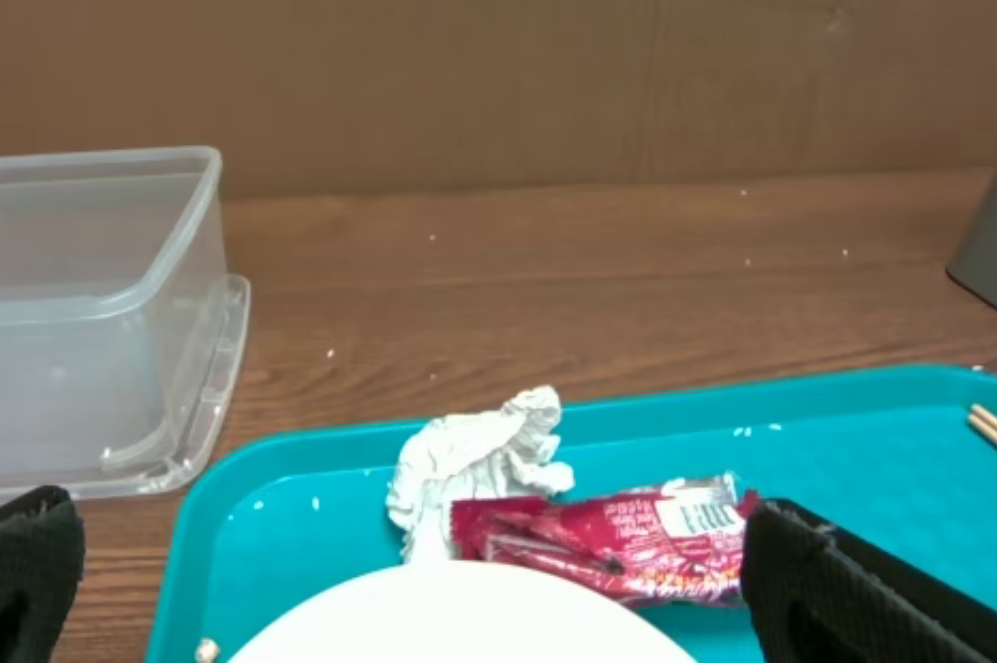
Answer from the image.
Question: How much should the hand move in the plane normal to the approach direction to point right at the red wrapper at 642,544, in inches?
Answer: It's 3.6 in right and 5.6 in down.

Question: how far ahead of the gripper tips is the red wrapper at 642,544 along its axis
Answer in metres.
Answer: 0.129 m.

